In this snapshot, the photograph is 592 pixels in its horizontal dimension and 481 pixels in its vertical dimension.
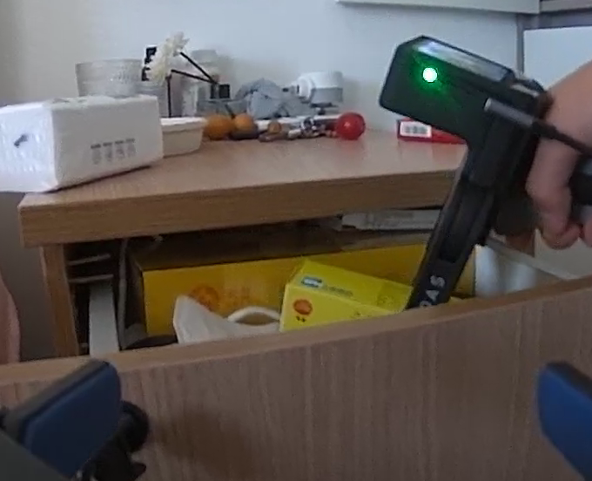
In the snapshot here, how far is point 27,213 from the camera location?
0.360 meters

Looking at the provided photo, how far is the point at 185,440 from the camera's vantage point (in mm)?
227

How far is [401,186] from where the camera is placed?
0.431 meters

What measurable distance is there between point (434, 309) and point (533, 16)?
0.848 meters

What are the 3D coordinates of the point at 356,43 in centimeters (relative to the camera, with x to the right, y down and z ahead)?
(8.4, -27.8, 87.7)

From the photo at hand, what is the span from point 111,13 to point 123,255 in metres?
0.449

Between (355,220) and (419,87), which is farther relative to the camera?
(355,220)

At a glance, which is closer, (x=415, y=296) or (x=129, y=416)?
(x=129, y=416)

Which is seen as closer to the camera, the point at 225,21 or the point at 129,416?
the point at 129,416

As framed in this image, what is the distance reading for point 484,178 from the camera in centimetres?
29.1

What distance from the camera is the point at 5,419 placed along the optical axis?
0.327 ft

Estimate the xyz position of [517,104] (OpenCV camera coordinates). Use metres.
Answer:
(0.101, -0.062, 0.278)

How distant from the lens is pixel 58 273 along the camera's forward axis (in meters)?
0.399

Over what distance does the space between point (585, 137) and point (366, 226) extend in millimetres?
262

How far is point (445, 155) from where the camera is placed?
0.517 metres

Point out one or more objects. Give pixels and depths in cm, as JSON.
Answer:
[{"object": "drawer", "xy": [428, 388], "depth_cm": 25.3}, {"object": "tissue pack", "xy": [62, 148], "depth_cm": 39.9}]

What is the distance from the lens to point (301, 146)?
24.23 inches

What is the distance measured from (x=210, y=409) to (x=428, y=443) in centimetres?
9.5
